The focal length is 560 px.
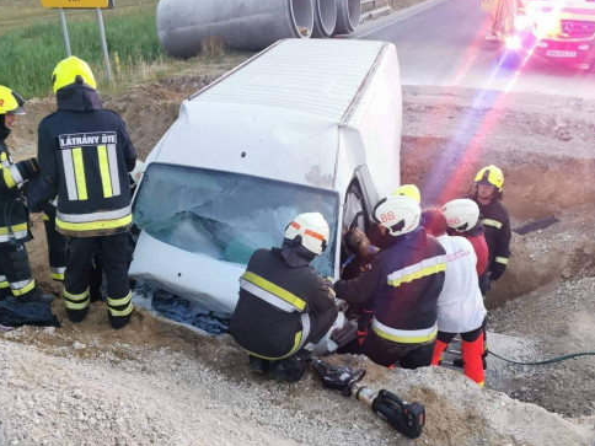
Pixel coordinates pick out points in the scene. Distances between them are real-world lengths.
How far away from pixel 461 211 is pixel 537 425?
1.74 meters

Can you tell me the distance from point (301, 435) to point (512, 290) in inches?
158

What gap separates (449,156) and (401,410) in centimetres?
547

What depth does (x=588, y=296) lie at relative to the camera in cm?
555

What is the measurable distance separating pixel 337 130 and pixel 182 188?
1.35 metres

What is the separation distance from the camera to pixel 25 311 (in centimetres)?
408

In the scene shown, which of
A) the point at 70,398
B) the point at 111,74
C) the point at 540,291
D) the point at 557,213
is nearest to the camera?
the point at 70,398

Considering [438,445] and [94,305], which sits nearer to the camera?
[438,445]

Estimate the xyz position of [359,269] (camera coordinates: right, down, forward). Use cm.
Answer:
(48, 36, 441)

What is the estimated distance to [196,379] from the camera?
3.65m

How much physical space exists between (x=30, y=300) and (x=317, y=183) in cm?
258

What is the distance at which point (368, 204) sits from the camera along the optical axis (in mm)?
4912

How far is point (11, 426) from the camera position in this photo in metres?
2.61

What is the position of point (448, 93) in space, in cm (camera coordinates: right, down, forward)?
(281, -241, 1070)

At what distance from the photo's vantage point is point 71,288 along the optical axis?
13.4ft

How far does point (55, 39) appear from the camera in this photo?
57.0ft

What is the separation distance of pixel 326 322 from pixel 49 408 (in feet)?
5.67

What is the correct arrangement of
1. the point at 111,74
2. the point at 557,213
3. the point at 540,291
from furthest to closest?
the point at 111,74 > the point at 557,213 > the point at 540,291

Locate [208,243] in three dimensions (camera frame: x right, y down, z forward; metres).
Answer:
(-0.69, 0.16, 4.31)

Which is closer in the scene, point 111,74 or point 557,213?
point 557,213

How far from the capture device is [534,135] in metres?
8.58

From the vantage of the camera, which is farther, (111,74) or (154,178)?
(111,74)

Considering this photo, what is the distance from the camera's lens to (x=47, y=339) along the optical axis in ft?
12.5
